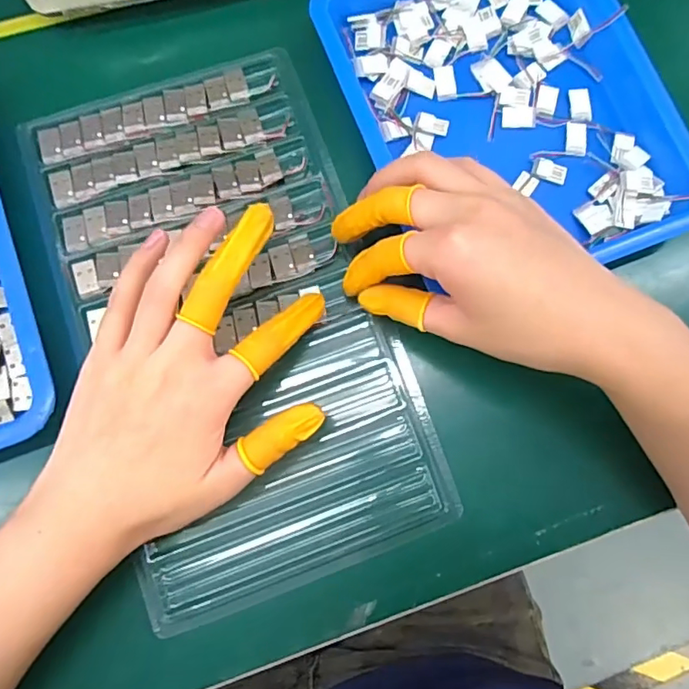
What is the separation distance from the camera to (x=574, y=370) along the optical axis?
8.96 inches

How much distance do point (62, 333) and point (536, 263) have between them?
0.24 metres

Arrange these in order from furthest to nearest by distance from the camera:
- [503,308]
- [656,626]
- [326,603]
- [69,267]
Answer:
[656,626] > [69,267] > [326,603] > [503,308]

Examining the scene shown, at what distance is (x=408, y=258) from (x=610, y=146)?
0.17 m

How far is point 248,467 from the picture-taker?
259mm

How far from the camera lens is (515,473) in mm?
289

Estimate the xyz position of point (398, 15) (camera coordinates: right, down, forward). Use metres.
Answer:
(0.034, -0.202, 0.326)

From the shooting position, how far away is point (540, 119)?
316 millimetres

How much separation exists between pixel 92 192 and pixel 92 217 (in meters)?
0.01

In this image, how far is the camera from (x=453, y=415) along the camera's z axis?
294 mm

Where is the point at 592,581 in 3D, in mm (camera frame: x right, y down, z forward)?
(488, 465, 1033)

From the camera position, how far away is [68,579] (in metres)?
0.25

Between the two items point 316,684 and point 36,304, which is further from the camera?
point 316,684

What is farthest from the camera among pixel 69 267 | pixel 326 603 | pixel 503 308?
pixel 69 267

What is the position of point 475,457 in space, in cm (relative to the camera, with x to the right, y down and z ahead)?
(7.2, 6.2, 29.1)

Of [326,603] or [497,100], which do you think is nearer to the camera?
[326,603]

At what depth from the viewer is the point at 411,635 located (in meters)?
0.43

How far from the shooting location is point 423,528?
28.4 cm

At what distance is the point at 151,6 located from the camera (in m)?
0.34

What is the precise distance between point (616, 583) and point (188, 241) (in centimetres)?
108.7

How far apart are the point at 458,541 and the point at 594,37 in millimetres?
307

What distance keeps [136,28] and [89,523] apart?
29.4 cm

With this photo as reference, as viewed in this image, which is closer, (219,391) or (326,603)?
(219,391)
